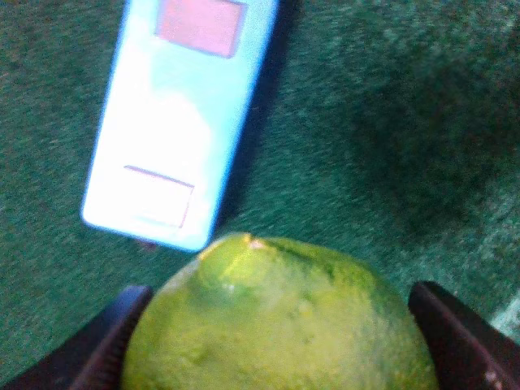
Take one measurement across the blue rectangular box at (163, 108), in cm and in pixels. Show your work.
Real span: about 5.5 cm
Edge pixels: (106, 95), (242, 128)
Apparent span = sqrt((242 - 106)^2 + (128 - 95)^2) = 140 px
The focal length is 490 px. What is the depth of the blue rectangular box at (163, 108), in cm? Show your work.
Depth = focal length * real span / apparent span = 490 * 5.5 / 140 = 19.2 cm
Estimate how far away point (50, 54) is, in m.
0.224
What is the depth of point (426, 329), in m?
0.106
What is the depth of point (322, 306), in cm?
8.4
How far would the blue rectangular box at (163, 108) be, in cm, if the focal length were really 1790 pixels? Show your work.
Depth = focal length * real span / apparent span = 1790 * 5.5 / 140 = 70.3 cm
